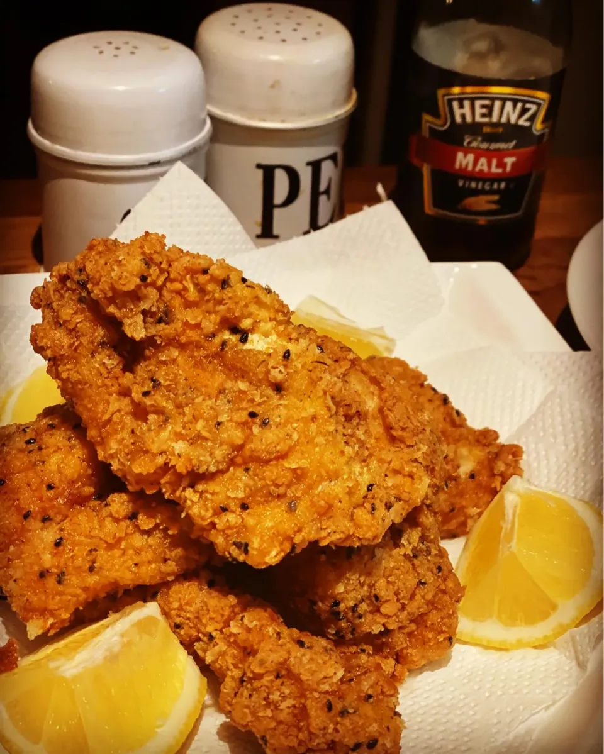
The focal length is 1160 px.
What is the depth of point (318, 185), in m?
0.505
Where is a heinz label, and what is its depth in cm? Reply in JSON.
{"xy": [481, 143], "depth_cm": 47.9}
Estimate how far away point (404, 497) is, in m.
0.337
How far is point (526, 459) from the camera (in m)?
0.403
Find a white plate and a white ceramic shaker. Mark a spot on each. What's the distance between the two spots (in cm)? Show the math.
White plate: at (587, 287), depth ≈ 46.6 cm
White ceramic shaker: at (111, 129), depth ≈ 44.4 cm
Offset across the image ≈ 19.7 cm
Depth offset = 46.6 − 44.4 = 2.2 cm
Total distance = √(offset across the image² + depth offset²) = √(19.7² + 2.2²) = 19.8 cm
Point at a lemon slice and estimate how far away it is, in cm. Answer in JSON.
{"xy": [528, 568], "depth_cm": 36.2}
